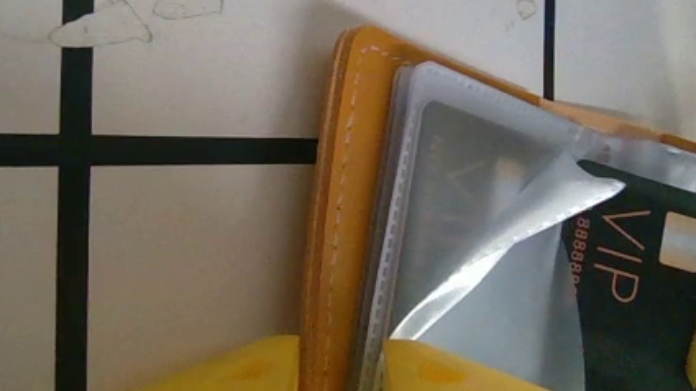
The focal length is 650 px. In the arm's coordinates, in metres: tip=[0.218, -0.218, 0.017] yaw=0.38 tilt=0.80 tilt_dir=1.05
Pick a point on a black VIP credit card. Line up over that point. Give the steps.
Black VIP credit card: pixel (663, 255)
Going straight down, the gripper lands at: (332, 369)
Gap right in the picture ~ 0.072 m
Gap up in the picture ~ 0.010 m
Picture right, in the arm's axes = (cos(yaw), sin(yaw)) = (cos(0.38), sin(0.38)) = (0.929, 0.371)
Picture up, in the arm's axes = (-sin(yaw), cos(yaw)) = (-0.371, 0.929)
Move = gap right * picture right + gap up * picture up = 0.072 * (0.929, 0.371) + 0.010 * (-0.371, 0.929) = (0.063, 0.036) m
Goal = tip + move = (0.218, -0.218) + (0.063, 0.036) = (0.281, -0.182) m
Distance to move = sqrt(0.063**2 + 0.036**2) = 0.073 m
Lined up already (within 0.02 m)? 0.073 >= 0.02, so no
